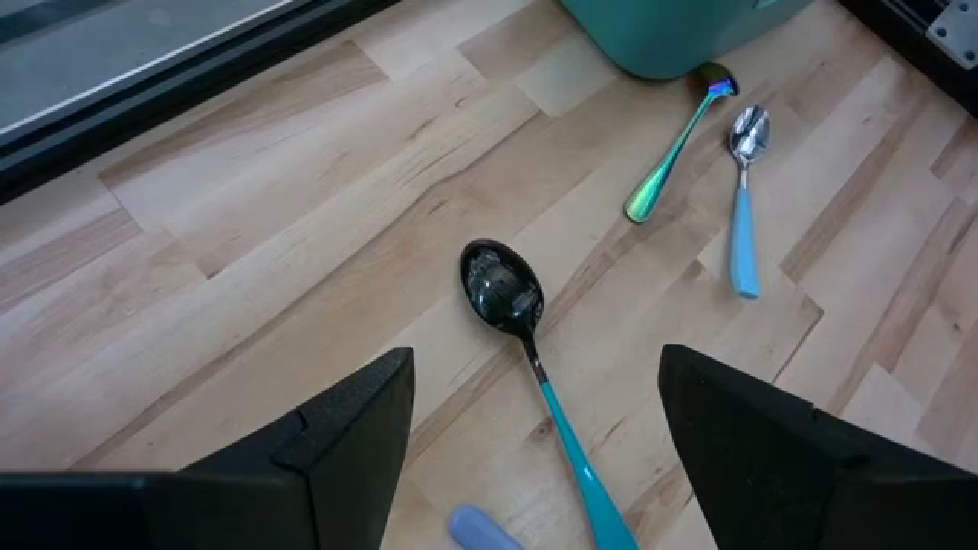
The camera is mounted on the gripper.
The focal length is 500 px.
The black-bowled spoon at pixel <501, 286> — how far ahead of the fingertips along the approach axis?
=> Counting only the direction the gripper points, the black-bowled spoon at pixel <501, 286> is ahead of the jaw tips by 16.2cm.
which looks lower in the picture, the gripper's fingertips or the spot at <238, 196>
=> In the picture, the gripper's fingertips appear lower than the spot at <238, 196>.
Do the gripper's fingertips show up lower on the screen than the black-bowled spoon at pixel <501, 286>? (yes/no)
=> Yes.
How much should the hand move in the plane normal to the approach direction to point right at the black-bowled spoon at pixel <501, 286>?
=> To line the gripper up with the black-bowled spoon at pixel <501, 286> in its own frame, it should move 0.6cm left and 4.3cm down.
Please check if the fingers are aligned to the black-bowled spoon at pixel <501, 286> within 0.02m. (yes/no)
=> No.
